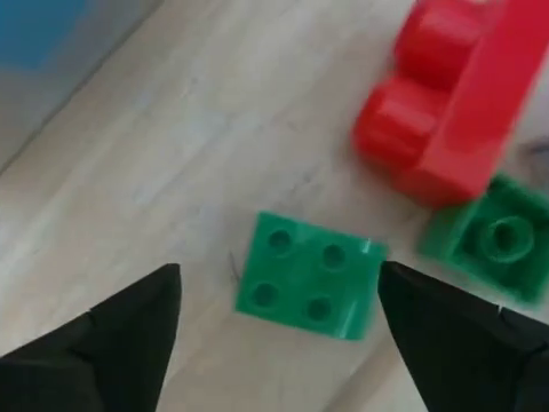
> Please check if the fingers are aligned to the red block at (x=452, y=97) within 29 mm. True or false?
False.
> The four-stud green block at (x=310, y=275) sideways from the fingers: how far? [mm] Leave out the unit. Count right as positive.
10
> Find how much the four-stud green block at (x=310, y=275) is above or below the end effector axis, per the wrist camera. [mm] Leave out the unit. Use signs: + is up.
-1
